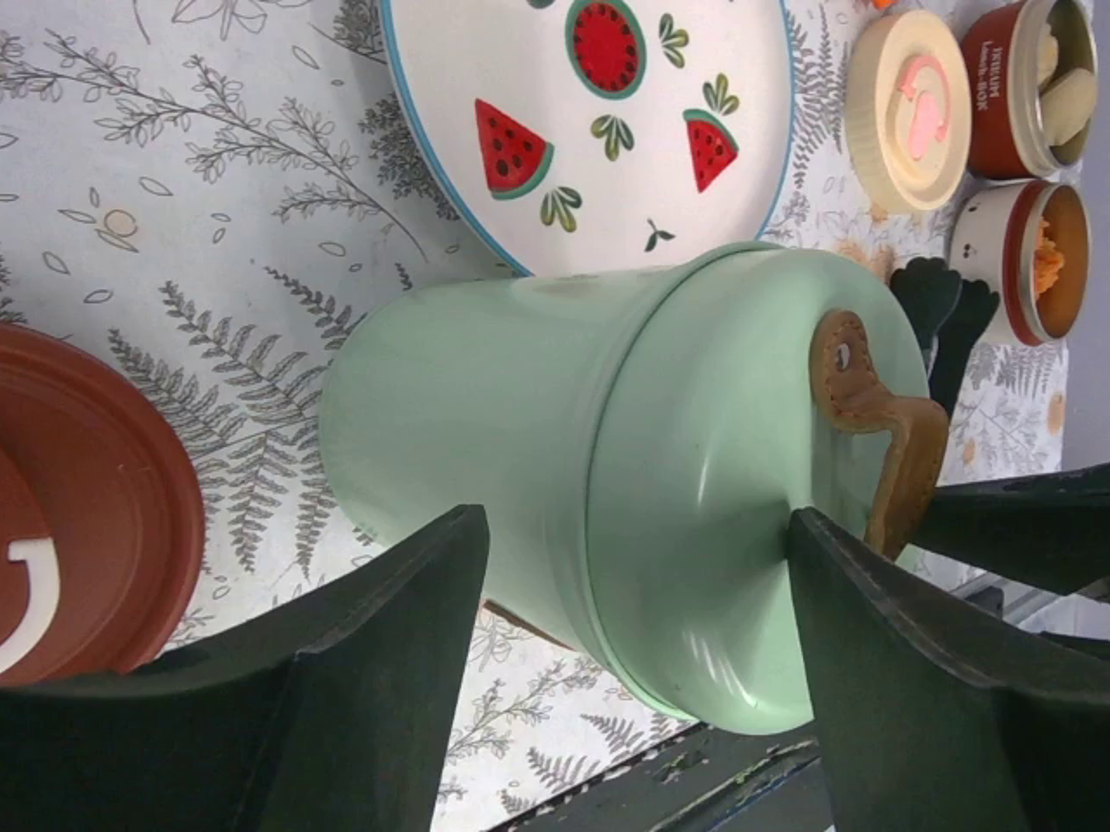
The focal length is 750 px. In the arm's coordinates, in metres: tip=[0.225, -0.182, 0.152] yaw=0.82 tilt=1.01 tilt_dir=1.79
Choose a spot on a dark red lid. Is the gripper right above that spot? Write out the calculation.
Dark red lid: at (18, 399)
Where the gripper would land: (636, 517)
Offset right in the image ≈ -0.091 m
Offset up in the image ≈ 0.021 m
Image right, in the arm's axes = (cos(yaw), sin(yaw)) = (cos(0.82), sin(0.82)) = (0.682, 0.731)
Image up, in the arm's axes = (-sin(yaw), cos(yaw)) = (-0.731, 0.682)
Move = offset right × image right + offset up × image up = -0.091 × (0.682, 0.731) + 0.021 × (-0.731, 0.682) = (-0.077, -0.052) m
New position = tip + move = (0.225, -0.182) + (-0.077, -0.052) = (0.148, -0.234) m
Distance to move = √((-0.077)² + (-0.052)²) = 0.093 m
Lined up (within 0.02 m)? 0.093 ≥ 0.02, so no
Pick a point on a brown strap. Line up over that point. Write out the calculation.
Brown strap: at (861, 408)
Where the gripper would land: (636, 517)
Offset right in the image ≈ 0.031 m
Offset up in the image ≈ 0.022 m
Image right, in the arm's axes = (cos(yaw), sin(yaw)) = (cos(0.82), sin(0.82)) = (0.682, 0.731)
Image up, in the arm's axes = (-sin(yaw), cos(yaw)) = (-0.731, 0.682)
Move = offset right × image right + offset up × image up = 0.031 × (0.682, 0.731) + 0.022 × (-0.731, 0.682) = (0.005, 0.038) m
New position = tip + move = (0.225, -0.182) + (0.005, 0.038) = (0.230, -0.144) m
Distance to move = √(0.005² + 0.038²) = 0.038 m
Lined up before moving (within 0.02 m)? 0.038 ≥ 0.02, so no
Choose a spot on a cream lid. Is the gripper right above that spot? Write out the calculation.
Cream lid: at (906, 111)
Where the gripper would land: (636, 517)
Offset right in the image ≈ 0.317 m
Offset up in the image ≈ 0.173 m
Image right, in the arm's axes = (cos(yaw), sin(yaw)) = (cos(0.82), sin(0.82)) = (0.682, 0.731)
Image up, in the arm's axes = (-sin(yaw), cos(yaw)) = (-0.731, 0.682)
Move = offset right × image right + offset up × image up = 0.317 × (0.682, 0.731) + 0.173 × (-0.731, 0.682) = (0.090, 0.350) m
New position = tip + move = (0.225, -0.182) + (0.090, 0.350) = (0.315, 0.168) m
Distance to move = √(0.090² + 0.350²) = 0.361 m
Lined up (within 0.02 m)? 0.361 ≥ 0.02, so no
